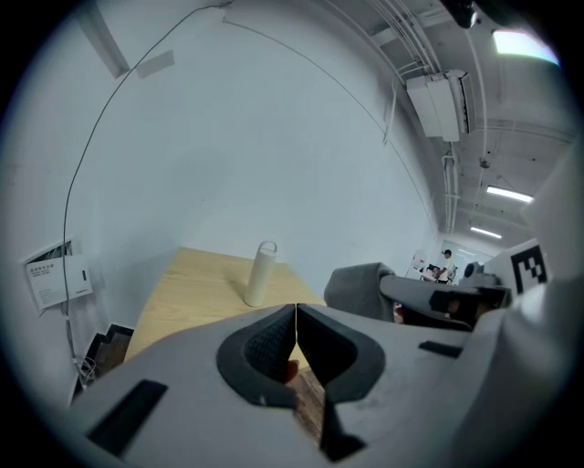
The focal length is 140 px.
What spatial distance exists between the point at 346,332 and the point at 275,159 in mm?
763

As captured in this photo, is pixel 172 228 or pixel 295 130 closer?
pixel 172 228

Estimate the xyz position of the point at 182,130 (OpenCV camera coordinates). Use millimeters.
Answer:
(-495, -463, 426)

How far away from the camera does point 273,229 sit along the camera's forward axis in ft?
2.52

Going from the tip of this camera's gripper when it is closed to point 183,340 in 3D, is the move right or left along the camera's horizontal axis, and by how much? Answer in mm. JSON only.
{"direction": "left", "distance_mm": 64}

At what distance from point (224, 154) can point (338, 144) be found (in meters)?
0.74

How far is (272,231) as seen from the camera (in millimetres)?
769

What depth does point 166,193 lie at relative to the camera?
47.2 centimetres

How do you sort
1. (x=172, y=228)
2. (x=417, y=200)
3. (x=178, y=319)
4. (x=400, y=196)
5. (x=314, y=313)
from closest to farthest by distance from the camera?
1. (x=314, y=313)
2. (x=178, y=319)
3. (x=172, y=228)
4. (x=400, y=196)
5. (x=417, y=200)

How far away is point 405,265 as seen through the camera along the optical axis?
2.28 meters

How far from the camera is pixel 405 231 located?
1.80m

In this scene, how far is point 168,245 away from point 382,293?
797 mm

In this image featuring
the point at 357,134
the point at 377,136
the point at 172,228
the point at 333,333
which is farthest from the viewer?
the point at 377,136

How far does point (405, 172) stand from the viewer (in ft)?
4.67

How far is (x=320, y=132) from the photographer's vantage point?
74.6 centimetres

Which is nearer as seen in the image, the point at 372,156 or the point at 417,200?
the point at 372,156

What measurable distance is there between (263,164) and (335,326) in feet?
2.40

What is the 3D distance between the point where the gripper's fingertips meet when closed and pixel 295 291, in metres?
0.49

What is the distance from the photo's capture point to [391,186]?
129.1 cm

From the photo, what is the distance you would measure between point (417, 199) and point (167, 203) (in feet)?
10.06

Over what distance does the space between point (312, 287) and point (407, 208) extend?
182.0 centimetres

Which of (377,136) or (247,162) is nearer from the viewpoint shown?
(247,162)

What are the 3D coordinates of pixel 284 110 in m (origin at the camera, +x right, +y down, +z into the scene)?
(-0.048, -0.684, 0.608)

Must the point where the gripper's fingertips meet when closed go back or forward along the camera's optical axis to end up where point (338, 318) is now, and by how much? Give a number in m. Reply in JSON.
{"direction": "back", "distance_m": 0.027}

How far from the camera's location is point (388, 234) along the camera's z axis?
147.9 cm

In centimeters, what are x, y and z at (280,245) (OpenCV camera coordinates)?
(-7.4, 6.9, 81.5)

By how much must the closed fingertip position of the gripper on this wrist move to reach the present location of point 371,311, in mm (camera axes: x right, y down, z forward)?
(84, 37, 25)
